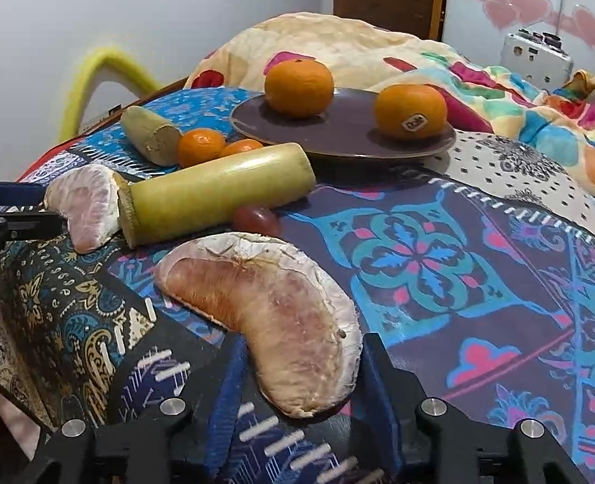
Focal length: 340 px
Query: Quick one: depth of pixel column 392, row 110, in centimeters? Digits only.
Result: 24.9
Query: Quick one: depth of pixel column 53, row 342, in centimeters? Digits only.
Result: 13.7
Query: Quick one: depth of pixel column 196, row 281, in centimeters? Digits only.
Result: 13.9
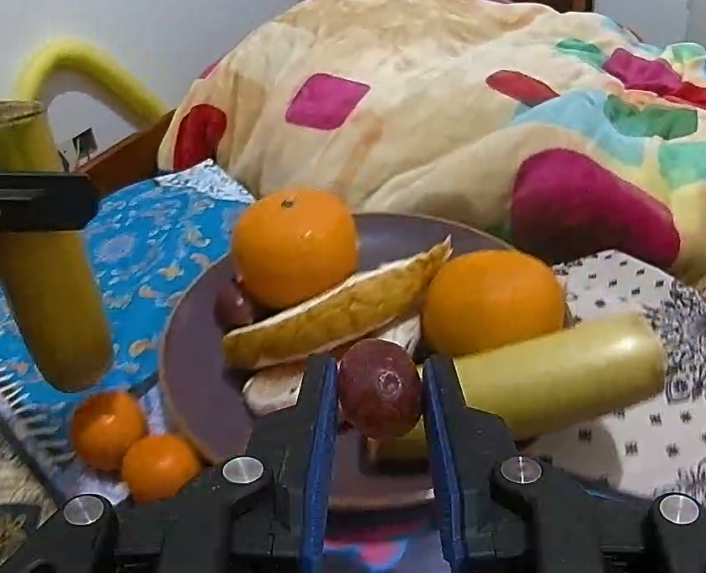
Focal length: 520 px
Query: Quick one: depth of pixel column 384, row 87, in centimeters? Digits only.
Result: 56.8
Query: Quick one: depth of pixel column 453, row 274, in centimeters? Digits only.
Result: 21.8
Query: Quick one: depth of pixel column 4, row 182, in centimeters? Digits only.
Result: 12.5
